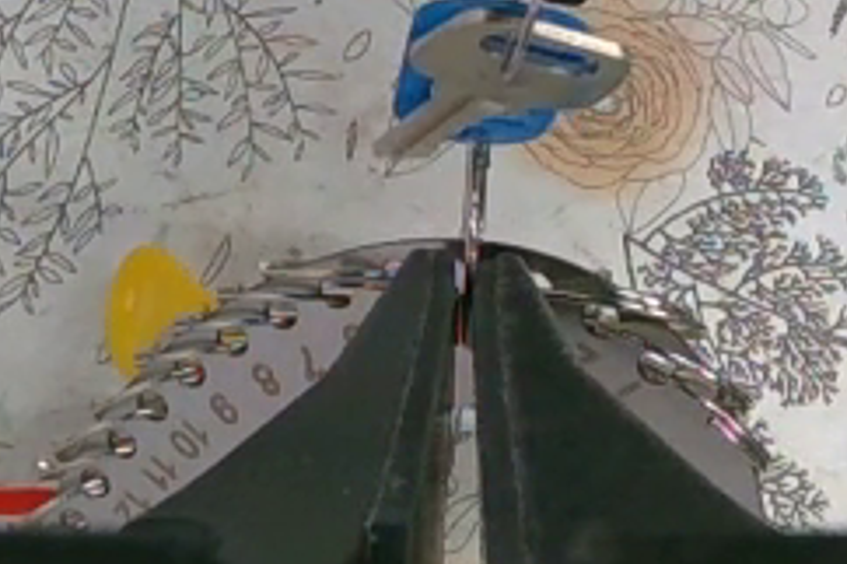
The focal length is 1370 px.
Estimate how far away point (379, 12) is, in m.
0.262
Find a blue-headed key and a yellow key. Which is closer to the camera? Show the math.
Blue-headed key: at (495, 61), depth ≈ 15.5 cm
Yellow key: at (152, 289), depth ≈ 23.0 cm
Depths: 15.5 < 23.0
Closer to the camera: blue-headed key
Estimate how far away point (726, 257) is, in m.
0.251
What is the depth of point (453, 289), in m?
0.134
